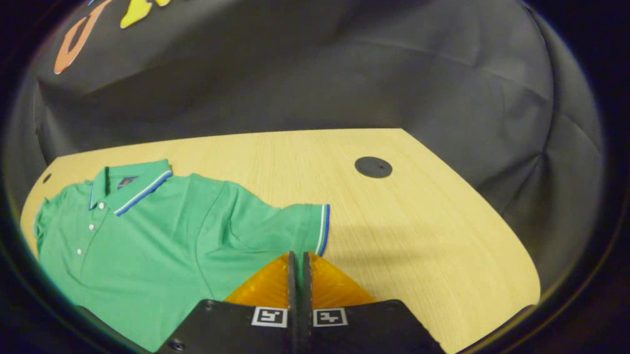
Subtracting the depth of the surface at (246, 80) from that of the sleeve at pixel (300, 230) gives -0.139 m.
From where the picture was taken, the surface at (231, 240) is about 0.167 m away.
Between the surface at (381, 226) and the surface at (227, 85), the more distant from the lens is the surface at (227, 85).
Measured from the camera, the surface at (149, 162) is 0.251 m away.
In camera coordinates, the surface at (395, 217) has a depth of 0.203 m.
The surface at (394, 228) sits 0.191 m from the camera.
